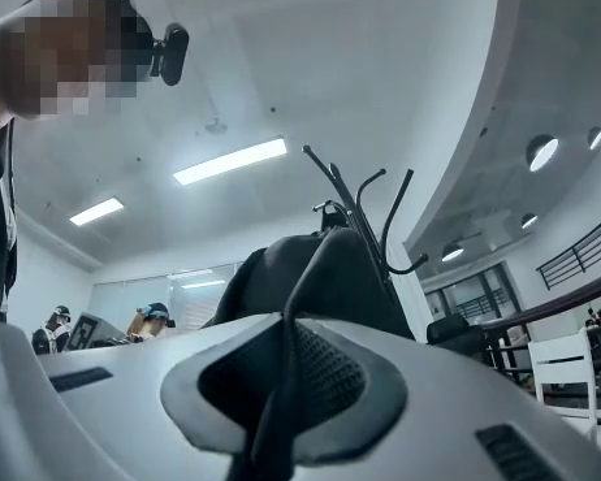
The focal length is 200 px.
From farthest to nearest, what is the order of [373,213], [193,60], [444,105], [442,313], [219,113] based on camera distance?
[442,313], [373,213], [219,113], [193,60], [444,105]

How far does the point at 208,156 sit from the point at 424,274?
15.498 ft

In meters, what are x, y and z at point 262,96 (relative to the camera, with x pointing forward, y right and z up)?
(1.950, -0.444, 1.699)

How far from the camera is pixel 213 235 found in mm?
2896

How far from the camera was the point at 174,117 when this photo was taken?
6.252 ft

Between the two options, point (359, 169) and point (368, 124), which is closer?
point (368, 124)

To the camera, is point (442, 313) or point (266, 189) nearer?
point (266, 189)

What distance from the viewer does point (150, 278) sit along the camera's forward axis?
2673mm

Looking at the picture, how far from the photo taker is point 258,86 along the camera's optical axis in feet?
6.016

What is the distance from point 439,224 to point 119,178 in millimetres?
6102

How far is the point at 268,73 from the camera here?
1.728 metres

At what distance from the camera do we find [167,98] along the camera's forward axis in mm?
1673

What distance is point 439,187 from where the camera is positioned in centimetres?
148.6

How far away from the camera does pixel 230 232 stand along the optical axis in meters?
2.890

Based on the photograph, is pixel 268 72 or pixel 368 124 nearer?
pixel 268 72

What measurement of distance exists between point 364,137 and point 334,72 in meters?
0.957

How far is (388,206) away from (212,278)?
267.1 centimetres

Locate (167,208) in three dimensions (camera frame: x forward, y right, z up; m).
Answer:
(2.846, -2.218, 0.496)

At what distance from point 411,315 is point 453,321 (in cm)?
70.8

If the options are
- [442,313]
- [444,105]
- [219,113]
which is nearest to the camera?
[444,105]

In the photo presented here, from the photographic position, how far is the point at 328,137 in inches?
97.63

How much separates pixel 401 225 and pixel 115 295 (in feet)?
15.043

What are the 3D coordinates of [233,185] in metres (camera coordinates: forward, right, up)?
(2.658, -0.963, 0.788)
